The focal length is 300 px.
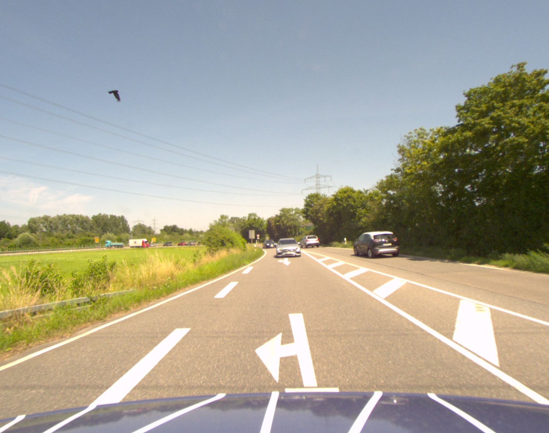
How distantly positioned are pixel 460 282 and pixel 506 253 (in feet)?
19.0

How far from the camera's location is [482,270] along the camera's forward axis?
11884 millimetres

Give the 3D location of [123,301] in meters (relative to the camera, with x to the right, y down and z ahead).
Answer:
(-3.88, 2.20, 7.69)

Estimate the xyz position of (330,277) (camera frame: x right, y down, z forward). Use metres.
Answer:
(2.26, 2.48, 12.14)

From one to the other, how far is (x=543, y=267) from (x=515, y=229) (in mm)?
4441

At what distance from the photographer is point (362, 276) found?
39.1ft

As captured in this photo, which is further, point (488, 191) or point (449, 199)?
point (449, 199)

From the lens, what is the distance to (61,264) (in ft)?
143

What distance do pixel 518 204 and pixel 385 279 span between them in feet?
24.4

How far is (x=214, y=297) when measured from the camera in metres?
8.68

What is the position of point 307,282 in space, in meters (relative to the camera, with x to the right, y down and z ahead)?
(1.22, 2.47, 11.08)

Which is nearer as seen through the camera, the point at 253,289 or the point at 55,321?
the point at 55,321

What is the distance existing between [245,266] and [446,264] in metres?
10.5

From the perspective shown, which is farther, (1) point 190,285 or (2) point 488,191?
(2) point 488,191

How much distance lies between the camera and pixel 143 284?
8401mm

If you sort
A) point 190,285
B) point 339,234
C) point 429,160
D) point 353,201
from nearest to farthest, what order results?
point 190,285 < point 429,160 < point 353,201 < point 339,234

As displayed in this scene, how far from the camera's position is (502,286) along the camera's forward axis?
871 cm

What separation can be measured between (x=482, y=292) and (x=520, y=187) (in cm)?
794

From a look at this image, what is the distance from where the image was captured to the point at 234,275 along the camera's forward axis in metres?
13.5

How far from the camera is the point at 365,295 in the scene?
320 inches

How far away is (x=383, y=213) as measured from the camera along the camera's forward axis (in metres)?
28.5

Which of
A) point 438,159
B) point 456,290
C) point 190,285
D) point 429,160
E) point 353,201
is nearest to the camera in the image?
point 456,290

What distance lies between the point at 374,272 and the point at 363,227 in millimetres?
20973
